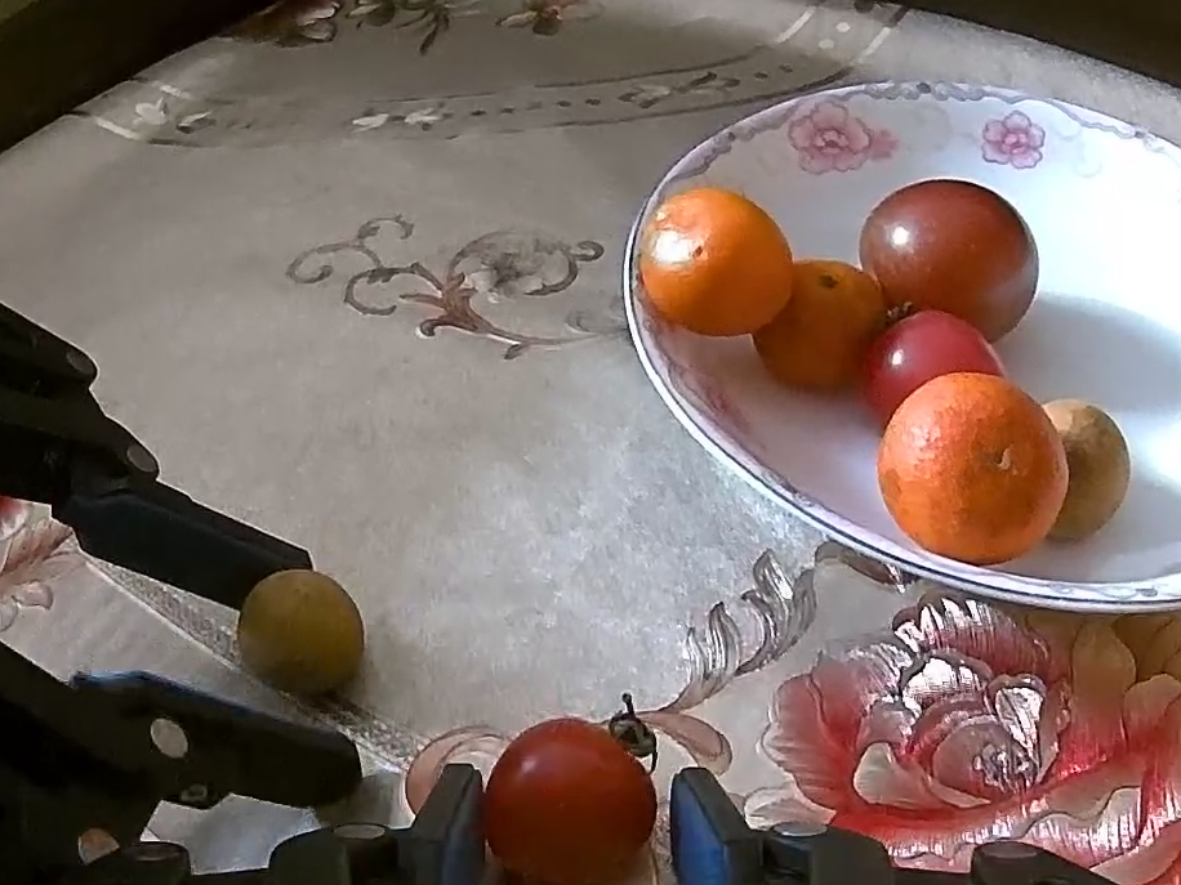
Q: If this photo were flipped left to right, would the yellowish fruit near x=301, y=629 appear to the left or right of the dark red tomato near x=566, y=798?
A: right
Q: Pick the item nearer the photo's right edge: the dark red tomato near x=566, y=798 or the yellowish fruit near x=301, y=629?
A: the dark red tomato
